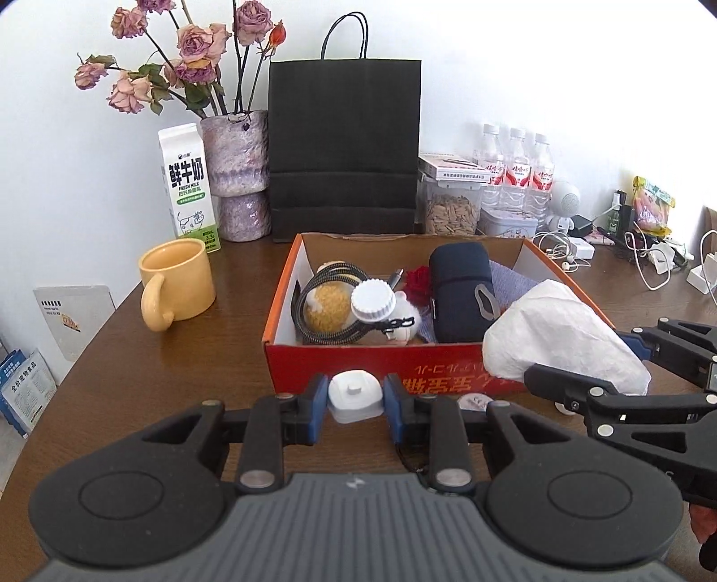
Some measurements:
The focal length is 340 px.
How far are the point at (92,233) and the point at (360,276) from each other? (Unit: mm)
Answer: The distance from the point at (92,233) to the point at (360,276) is 804 mm.
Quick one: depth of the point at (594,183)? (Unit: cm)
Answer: The distance from the camera to the point at (594,183) is 63 cm.
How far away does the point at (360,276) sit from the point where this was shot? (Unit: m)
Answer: Relative to the camera, the point at (360,276) sits at a depth of 0.34 m.
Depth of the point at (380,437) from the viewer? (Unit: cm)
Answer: From the lens, the point at (380,437) is about 26 cm away.
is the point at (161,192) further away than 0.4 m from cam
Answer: Yes
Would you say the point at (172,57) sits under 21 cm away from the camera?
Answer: No
